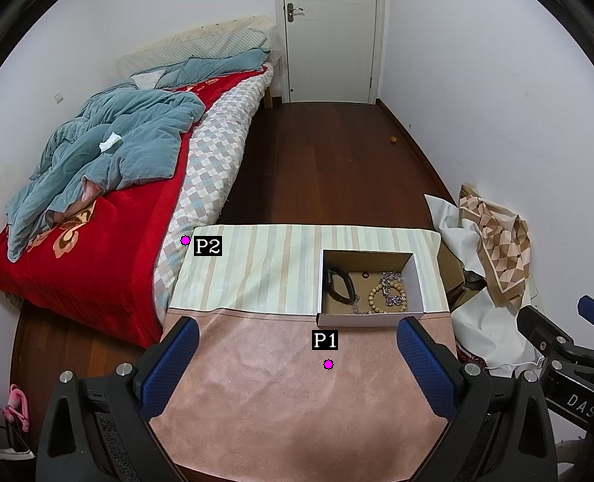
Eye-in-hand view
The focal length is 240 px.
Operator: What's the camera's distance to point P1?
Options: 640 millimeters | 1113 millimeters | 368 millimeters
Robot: 368 millimeters
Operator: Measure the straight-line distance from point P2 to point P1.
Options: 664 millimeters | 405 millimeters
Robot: 405 millimeters
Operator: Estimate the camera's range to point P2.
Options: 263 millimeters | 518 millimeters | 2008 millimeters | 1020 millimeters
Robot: 518 millimeters
